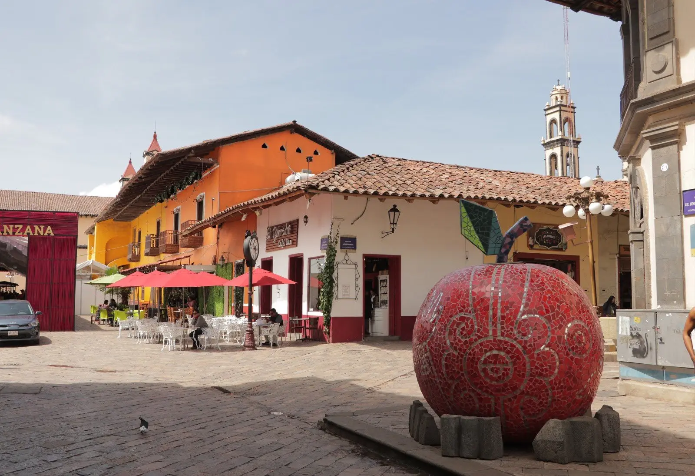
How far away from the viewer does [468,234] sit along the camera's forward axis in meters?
5.94

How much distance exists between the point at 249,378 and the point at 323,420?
4430 mm

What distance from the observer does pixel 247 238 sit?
15.7 meters

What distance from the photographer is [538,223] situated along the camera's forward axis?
66.4 feet

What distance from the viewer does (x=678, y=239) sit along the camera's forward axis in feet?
30.7

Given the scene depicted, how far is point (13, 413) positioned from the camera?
7.64m

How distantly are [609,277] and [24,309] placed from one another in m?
18.0

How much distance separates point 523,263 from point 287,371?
7.35 metres

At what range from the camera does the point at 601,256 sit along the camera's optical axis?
69.1ft

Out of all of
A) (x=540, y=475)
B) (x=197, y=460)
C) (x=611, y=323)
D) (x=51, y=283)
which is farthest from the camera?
(x=51, y=283)

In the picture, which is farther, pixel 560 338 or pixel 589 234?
pixel 589 234

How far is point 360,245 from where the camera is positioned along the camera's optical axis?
17.2 m

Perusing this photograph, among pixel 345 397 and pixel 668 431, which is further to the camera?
pixel 345 397

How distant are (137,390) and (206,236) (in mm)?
18278

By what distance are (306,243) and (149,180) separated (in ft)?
46.1

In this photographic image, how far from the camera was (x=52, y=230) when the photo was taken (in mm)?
23281

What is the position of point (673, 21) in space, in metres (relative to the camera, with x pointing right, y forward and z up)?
(4.84, 9.56, 3.20)

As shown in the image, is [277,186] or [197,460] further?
[277,186]

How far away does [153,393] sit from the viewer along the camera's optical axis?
936 centimetres

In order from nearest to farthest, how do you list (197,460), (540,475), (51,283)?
1. (540,475)
2. (197,460)
3. (51,283)

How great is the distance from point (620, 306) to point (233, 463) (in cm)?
1935

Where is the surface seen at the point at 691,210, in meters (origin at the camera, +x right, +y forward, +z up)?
(4.90, 9.17, 0.39)

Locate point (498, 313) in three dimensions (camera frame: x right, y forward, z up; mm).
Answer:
(1151, 4895, -573)
